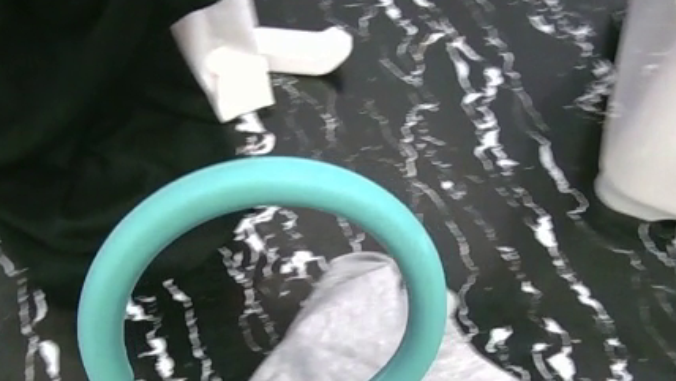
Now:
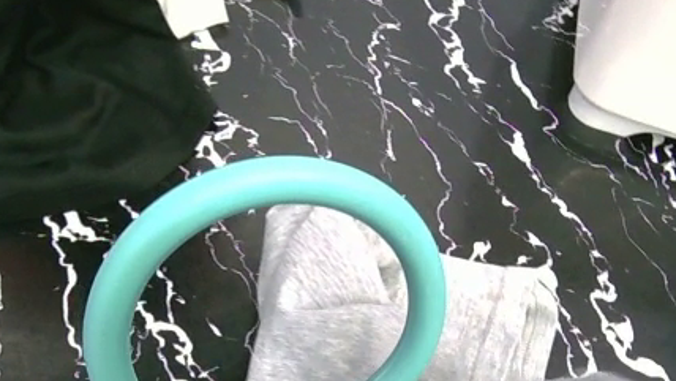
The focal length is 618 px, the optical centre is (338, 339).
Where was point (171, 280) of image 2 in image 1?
[210, 358]
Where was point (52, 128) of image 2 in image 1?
[108, 214]
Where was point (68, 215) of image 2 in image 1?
hidden
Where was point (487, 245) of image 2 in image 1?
[506, 332]
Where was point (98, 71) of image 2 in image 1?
[151, 157]
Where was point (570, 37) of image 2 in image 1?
[602, 117]
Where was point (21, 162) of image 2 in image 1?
[79, 247]
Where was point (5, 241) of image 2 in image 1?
[64, 317]
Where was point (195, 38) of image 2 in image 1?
[240, 121]
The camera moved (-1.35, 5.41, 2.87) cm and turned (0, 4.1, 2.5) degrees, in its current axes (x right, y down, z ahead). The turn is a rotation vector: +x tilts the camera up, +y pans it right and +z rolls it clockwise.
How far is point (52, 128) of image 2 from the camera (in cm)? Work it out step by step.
Same point in image 1: (108, 214)
Lens distortion: small
Corrected for the turn = (108, 214) rotated by (0, -4.1, -2.5) degrees = (51, 222)
Disparity in y = 222 - 128 = 94 px
Pixels from centre = 222 - 339 = -117 px
Depth = (focal length * move down - pixels from centre * move ahead) / disparity = (618 * 5.41 - (-117) * 2.87) / 94 = (3343.38 - (-335.79)) / 94 = 3679.17 / 94 = 39.1 cm
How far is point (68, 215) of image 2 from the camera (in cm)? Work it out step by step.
Same point in image 1: hidden, so can't triangulate
Depth by eye ≈ 38.2 cm
